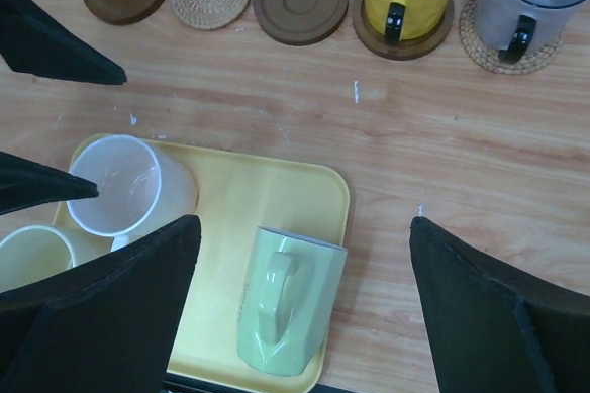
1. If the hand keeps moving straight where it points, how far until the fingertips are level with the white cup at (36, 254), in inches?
3.6 in
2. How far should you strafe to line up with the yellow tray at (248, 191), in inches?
Left 2.7 in
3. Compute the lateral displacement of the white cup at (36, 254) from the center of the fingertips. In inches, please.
Left 9.8 in
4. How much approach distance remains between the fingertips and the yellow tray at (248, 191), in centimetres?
17.1 cm
